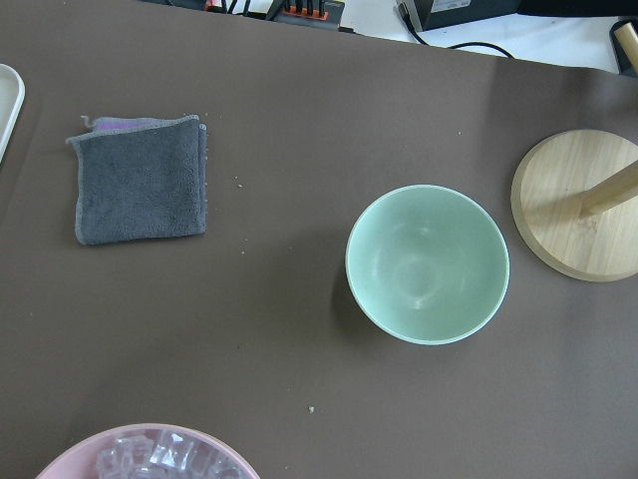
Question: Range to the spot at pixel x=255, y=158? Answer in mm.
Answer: 466

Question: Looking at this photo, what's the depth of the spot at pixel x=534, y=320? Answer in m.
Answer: 0.421

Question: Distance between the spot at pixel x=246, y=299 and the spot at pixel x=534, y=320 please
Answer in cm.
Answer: 26.6

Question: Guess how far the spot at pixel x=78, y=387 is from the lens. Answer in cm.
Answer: 41.9

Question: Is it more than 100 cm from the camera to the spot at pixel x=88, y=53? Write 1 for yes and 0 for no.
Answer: 0

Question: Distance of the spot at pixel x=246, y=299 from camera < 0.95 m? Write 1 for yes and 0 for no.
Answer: 1

